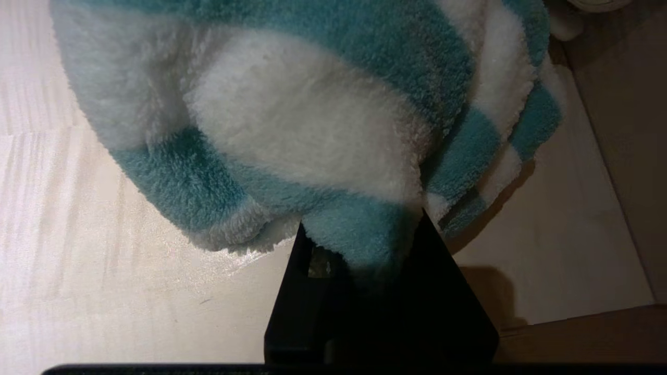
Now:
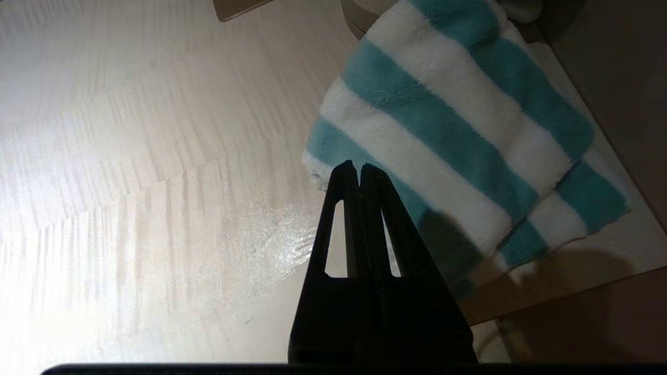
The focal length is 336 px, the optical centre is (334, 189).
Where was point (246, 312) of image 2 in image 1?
[204, 291]
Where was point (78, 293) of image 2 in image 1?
out of view
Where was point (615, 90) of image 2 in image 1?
[632, 129]
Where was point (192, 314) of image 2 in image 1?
[135, 284]
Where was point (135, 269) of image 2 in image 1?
[67, 218]
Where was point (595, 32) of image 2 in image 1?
[629, 66]
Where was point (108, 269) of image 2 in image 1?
[29, 212]
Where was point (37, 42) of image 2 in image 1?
out of view
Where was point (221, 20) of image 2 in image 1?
out of view
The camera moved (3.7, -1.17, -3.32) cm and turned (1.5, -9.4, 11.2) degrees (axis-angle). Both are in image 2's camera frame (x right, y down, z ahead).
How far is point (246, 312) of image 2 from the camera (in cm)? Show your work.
Match in image 1: (204, 291)
Lens distortion: small
Without the rotation = (204, 291) rotated by (-1.5, 9.4, -11.2) degrees = (285, 313)
Disparity in x = 285 − 246 = 39 px
Pixels from centre = 285 − 334 = -49 px
Depth = (focal length × move right − pixels from centre × move ahead) / disparity = (336 × 3.7 − (-49) × (-3.32)) / 39 = (1243.2 − 162.68) / 39 = 1080.52 / 39 = 27.7 cm
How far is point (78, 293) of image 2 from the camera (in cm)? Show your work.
Match in image 1: out of view, so can't triangulate
Depth ≈ 31.4 cm
